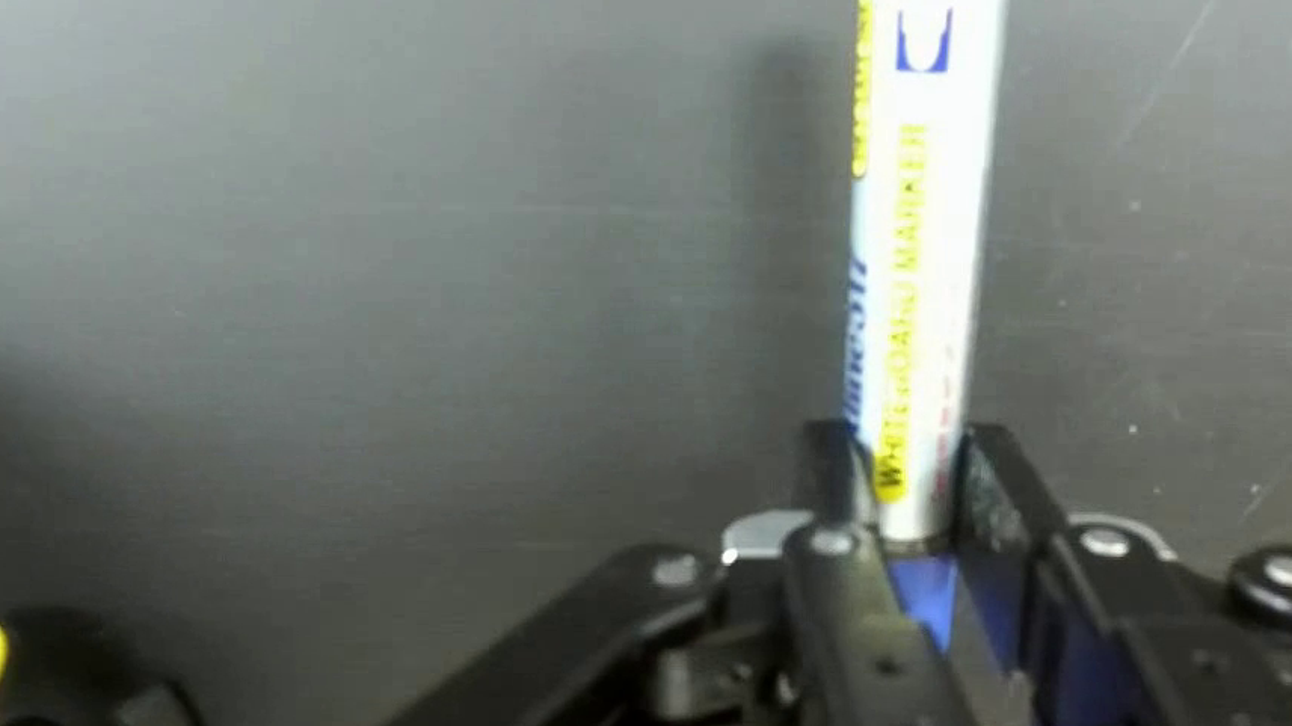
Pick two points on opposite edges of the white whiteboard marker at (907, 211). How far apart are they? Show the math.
Real size: about 1.8 cm
Opposite edges: (851, 208), (984, 216)
Apparent size = sqrt((984 - 851)^2 + (216 - 208)^2) = 133 px
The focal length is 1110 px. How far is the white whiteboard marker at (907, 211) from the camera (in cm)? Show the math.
Distance from the camera = focal length * real size / apparent size = 1110 * 1.8 / 133 = 15.0 cm
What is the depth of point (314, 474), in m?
0.21
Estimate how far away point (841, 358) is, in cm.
21.0
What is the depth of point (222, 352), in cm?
20.2
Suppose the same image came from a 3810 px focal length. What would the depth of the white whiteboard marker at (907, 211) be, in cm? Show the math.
Distance from the camera = focal length * real size / apparent size = 3810 * 1.8 / 133 = 51.6 cm
